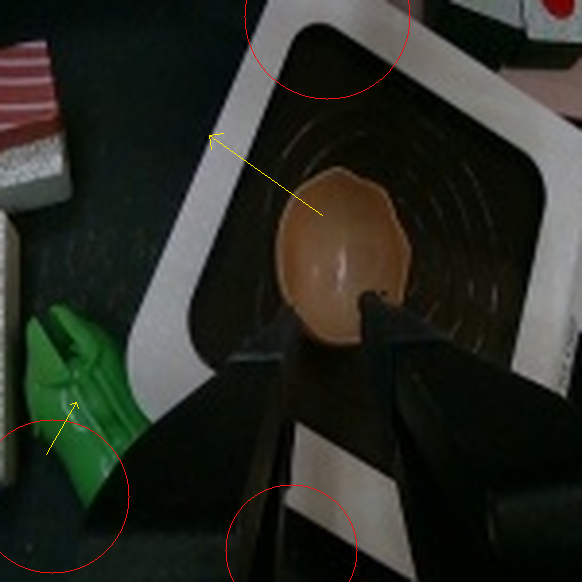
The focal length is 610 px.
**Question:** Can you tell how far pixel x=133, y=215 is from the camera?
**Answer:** roughly 235mm

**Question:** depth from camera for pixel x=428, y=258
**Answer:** roughly 216mm

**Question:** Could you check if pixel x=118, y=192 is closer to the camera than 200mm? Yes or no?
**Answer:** no

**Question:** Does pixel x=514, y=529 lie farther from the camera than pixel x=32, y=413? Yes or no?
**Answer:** no

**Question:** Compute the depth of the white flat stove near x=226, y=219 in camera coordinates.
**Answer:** roughly 204mm

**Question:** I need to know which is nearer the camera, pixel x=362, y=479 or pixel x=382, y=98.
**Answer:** pixel x=362, y=479

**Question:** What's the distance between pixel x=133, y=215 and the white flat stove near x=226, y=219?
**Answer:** roughly 50mm

